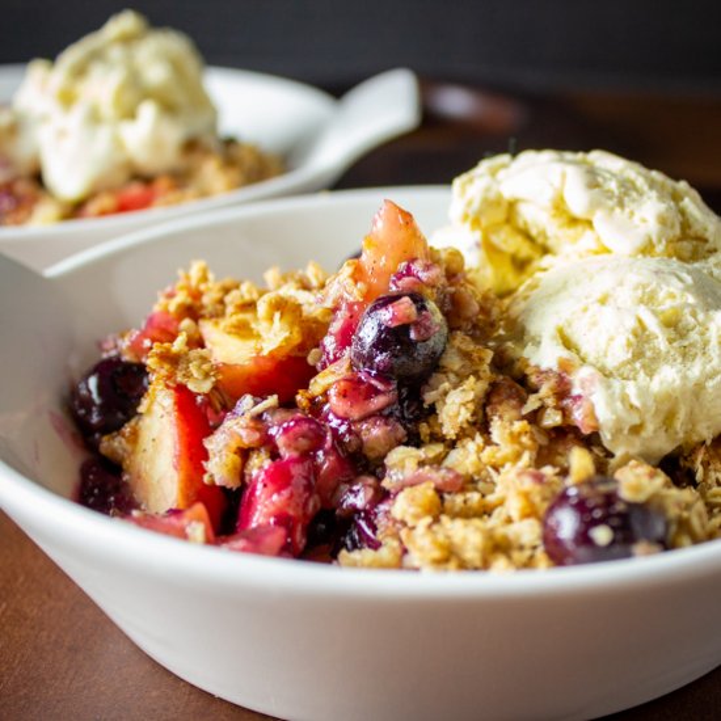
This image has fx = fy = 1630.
* **the point at x=272, y=610 distance from viewpoint:** 0.201 m.
* **camera depth of the cooked apple slice at x=172, y=454:** 0.249 m.
* **depth to the blueberry at x=598, y=525:** 0.207 m.
